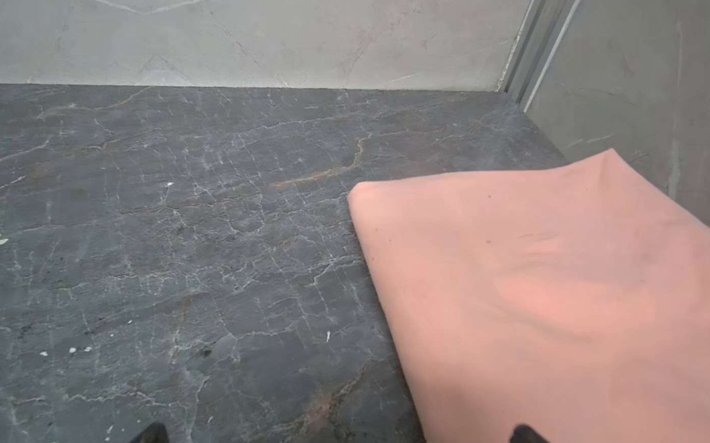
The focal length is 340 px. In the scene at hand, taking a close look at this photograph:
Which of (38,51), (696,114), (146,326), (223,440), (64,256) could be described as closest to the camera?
(223,440)

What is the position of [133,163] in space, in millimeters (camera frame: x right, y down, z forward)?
(-184, -44, 278)

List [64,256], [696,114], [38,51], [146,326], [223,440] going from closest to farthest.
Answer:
[223,440] < [146,326] < [64,256] < [696,114] < [38,51]

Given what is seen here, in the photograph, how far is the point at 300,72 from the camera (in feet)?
1.377

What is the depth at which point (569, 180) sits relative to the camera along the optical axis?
28.8 cm

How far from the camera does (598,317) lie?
0.199 m

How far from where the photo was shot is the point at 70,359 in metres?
0.168

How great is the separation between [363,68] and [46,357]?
0.398m

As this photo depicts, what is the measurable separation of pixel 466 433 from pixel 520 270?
0.337 feet

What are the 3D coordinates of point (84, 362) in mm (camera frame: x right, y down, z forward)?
(-141, 69, 168)

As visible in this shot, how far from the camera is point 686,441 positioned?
0.163 meters

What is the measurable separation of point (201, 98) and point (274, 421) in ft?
1.040

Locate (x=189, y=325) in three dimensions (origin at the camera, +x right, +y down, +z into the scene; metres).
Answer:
(-0.095, 0.056, 0.189)

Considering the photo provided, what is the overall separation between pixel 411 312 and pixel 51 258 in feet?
0.742

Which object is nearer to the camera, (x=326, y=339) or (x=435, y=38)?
(x=326, y=339)

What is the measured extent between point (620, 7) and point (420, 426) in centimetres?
41.7

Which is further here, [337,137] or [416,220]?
[337,137]

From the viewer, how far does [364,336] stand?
198mm

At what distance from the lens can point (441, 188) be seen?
0.255 m

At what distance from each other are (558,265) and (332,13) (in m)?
0.333

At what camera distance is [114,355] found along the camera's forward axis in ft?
0.566

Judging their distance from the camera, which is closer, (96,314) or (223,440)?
(223,440)

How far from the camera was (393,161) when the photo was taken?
321 millimetres
